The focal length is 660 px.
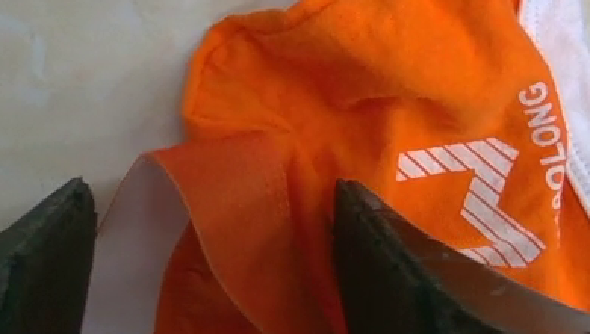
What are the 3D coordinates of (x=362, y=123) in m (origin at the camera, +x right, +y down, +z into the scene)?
(0.015, -0.010, 0.156)

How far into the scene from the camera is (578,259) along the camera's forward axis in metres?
0.180

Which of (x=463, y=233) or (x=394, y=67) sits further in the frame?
(x=463, y=233)

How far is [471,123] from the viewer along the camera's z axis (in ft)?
0.511

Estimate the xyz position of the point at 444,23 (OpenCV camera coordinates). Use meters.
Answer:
(0.033, -0.032, 0.148)

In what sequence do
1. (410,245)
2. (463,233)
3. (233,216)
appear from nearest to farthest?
(410,245), (233,216), (463,233)

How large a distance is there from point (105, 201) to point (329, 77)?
65 mm

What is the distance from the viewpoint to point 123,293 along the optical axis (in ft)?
0.556

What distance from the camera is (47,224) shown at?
11.1cm

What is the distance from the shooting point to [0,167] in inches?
6.20

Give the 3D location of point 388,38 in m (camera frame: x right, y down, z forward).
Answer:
(0.020, -0.028, 0.143)

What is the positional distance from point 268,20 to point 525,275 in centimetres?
8.9

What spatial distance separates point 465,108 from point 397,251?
5.8 centimetres

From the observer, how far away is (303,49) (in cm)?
14.7

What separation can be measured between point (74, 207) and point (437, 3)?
0.089m

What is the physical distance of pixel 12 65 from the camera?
0.501ft

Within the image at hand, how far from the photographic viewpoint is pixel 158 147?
0.163 m

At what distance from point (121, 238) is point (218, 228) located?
0.126ft

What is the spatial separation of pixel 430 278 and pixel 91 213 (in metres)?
0.074

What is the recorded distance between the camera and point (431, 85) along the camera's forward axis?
0.483ft

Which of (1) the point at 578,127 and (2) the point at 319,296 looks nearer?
(2) the point at 319,296

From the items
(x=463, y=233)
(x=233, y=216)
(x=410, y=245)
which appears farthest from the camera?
(x=463, y=233)

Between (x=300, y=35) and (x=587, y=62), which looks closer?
(x=300, y=35)
